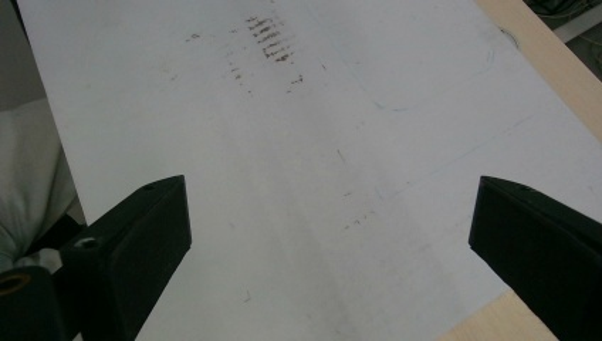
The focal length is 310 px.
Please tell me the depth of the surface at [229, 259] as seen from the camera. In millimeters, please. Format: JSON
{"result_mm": 270}
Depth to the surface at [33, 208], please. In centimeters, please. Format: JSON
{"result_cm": 41.6}
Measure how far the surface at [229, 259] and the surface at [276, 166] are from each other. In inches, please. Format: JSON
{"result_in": 3.7}
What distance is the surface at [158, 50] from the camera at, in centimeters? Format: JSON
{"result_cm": 33.9}
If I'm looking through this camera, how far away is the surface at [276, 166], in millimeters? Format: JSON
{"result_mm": 301}
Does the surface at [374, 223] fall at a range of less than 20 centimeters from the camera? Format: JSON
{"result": false}
